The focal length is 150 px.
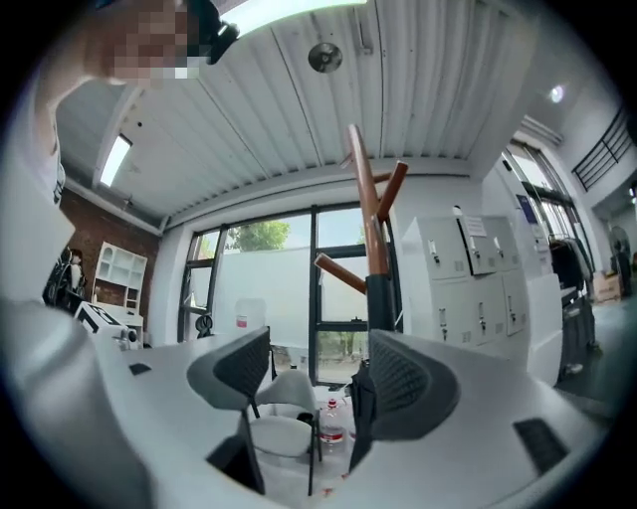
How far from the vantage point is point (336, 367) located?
4.665 ft

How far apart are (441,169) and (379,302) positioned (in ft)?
7.185

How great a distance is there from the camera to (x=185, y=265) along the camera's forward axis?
2.388m

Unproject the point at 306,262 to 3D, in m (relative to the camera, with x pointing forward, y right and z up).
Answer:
(1.818, -0.166, -0.102)

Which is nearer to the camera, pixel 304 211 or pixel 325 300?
pixel 325 300

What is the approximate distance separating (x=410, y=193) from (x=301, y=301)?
1783mm

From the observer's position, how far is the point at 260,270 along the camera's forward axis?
6.433 feet

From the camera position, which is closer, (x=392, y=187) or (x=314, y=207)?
(x=392, y=187)

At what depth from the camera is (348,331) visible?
4.889 ft

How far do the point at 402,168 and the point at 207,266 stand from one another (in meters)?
2.965

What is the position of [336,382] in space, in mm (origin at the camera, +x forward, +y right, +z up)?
(1359, 190, -1413)

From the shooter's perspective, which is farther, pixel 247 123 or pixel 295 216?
pixel 295 216

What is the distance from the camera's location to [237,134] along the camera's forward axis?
48.76 inches

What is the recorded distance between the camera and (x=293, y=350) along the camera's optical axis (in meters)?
1.539

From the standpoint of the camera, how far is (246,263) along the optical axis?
2.061 metres

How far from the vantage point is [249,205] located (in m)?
1.999

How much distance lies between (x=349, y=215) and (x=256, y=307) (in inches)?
61.07

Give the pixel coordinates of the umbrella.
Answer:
[361, 403]
